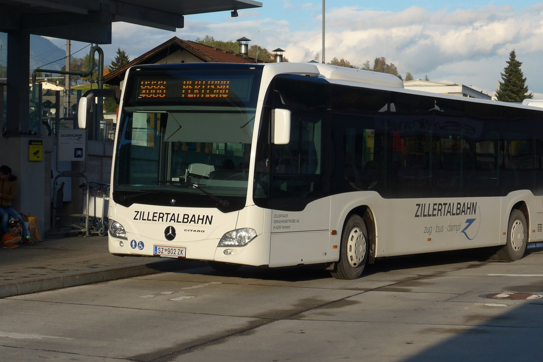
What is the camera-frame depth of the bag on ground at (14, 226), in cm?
1491.4
